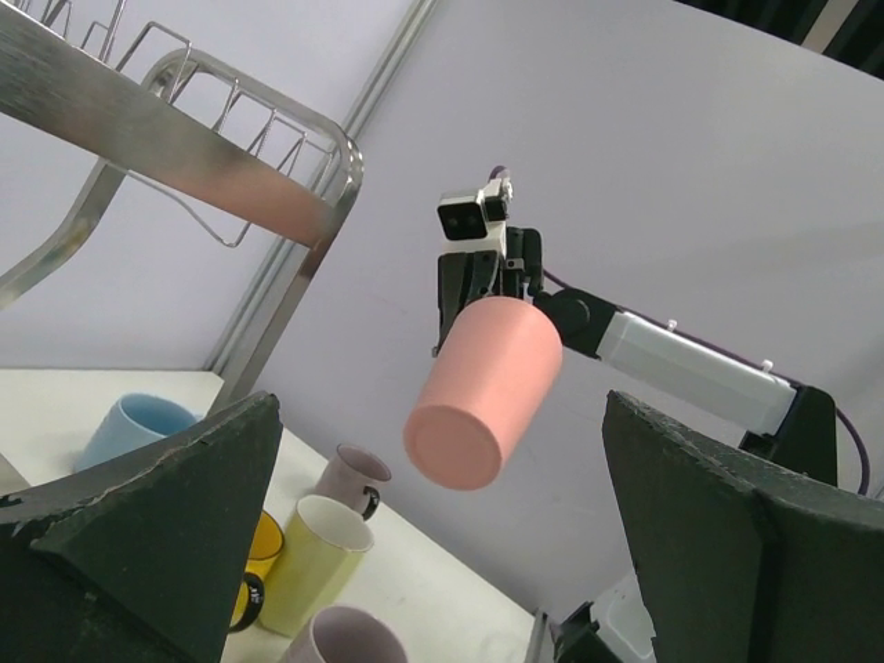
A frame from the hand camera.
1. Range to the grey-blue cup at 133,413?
58 centimeters.
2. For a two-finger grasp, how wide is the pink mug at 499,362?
The pink mug at 499,362: about 7 centimeters.
